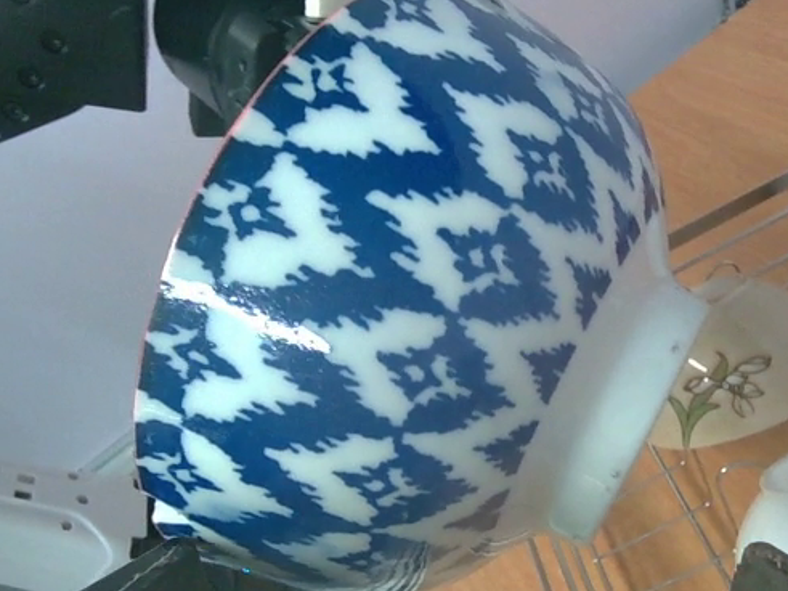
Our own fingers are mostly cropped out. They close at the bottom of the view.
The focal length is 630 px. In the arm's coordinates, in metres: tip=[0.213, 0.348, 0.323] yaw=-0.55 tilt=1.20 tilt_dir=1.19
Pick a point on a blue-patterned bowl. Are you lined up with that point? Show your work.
Blue-patterned bowl: at (424, 331)
Going straight down, the gripper lands at: (471, 575)
Gap right in the picture ≈ 0.010 m (as if seen from straight overhead; perspective puts the point's pixel left of the landing spot)
Gap up in the picture ≈ 0.014 m
Picture right, in the arm's axes = (cos(yaw), sin(yaw)) = (cos(-0.55), sin(-0.55)) = (0.853, -0.523)
Picture up, in the arm's axes = (-sin(yaw), cos(yaw)) = (0.523, 0.853)
Move = gap right · picture right + gap up · picture up = 0.010 · (0.853, -0.523) + 0.014 · (0.523, 0.853) = (0.016, 0.007) m
New position = tip + move = (0.213, 0.348) + (0.016, 0.007) = (0.229, 0.355) m
Length of the move = √(0.016² + 0.007²) = 0.017 m
Lined up (within 0.02 m)? 0.017 < 0.02, so yes
